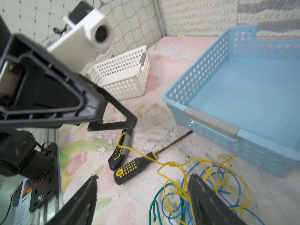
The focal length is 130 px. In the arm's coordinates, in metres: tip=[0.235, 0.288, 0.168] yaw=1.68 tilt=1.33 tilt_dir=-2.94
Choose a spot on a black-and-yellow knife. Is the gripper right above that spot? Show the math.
Black-and-yellow knife: at (119, 153)
Spot straight below the gripper: (178, 223)
Error right in the image ~ -0.106 m
Error up in the image ~ 0.116 m
Image right, in the arm's axes = (cos(yaw), sin(yaw)) = (cos(1.68), sin(1.68)) = (-0.109, 0.994)
Image up, in the arm's axes = (-sin(yaw), cos(yaw)) = (-0.994, -0.109)
Move = error right * image right + error up * image up = -0.106 * (-0.109, 0.994) + 0.116 * (-0.994, -0.109) = (-0.104, -0.118) m
Goal = tip + move = (0.235, 0.288) + (-0.104, -0.118) = (0.131, 0.170) m
Length of the move = sqrt((-0.104)**2 + (-0.118)**2) = 0.157 m
Lined up (within 0.02 m)? 0.157 >= 0.02, so no
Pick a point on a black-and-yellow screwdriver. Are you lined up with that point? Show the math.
Black-and-yellow screwdriver: at (129, 170)
Spot straight below the gripper: (178, 223)
Error right in the image ~ -0.078 m
Error up in the image ~ 0.076 m
Image right, in the arm's axes = (cos(yaw), sin(yaw)) = (cos(1.68), sin(1.68)) = (-0.109, 0.994)
Image up, in the arm's axes = (-sin(yaw), cos(yaw)) = (-0.994, -0.109)
Move = error right * image right + error up * image up = -0.078 * (-0.109, 0.994) + 0.076 * (-0.994, -0.109) = (-0.067, -0.086) m
Goal = tip + move = (0.235, 0.288) + (-0.067, -0.086) = (0.168, 0.202) m
Length of the move = sqrt((-0.067)**2 + (-0.086)**2) = 0.109 m
Lined up (within 0.02 m)? 0.109 >= 0.02, so no
